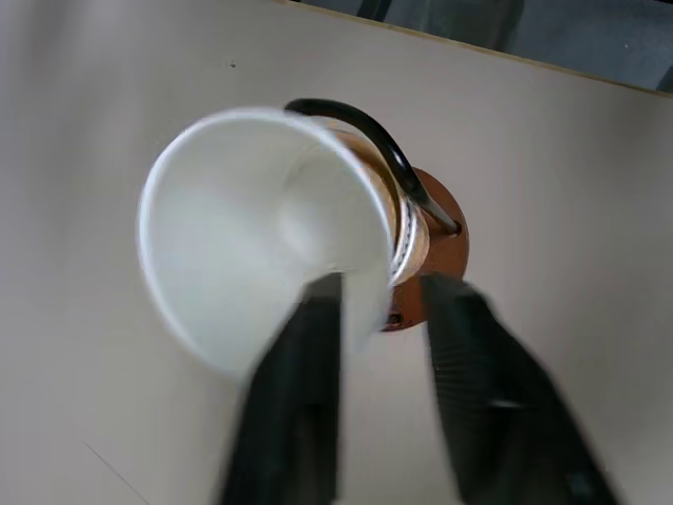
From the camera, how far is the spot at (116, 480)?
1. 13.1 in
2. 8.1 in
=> 1.
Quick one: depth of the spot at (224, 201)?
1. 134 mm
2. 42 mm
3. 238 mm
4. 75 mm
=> 1.
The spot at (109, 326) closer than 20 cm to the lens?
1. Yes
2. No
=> 2.
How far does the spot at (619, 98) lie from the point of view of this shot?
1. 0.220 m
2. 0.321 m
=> 1.
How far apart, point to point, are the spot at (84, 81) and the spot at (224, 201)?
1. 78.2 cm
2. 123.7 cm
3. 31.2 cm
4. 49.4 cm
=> 3.
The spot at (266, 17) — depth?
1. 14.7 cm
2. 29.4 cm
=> 2.
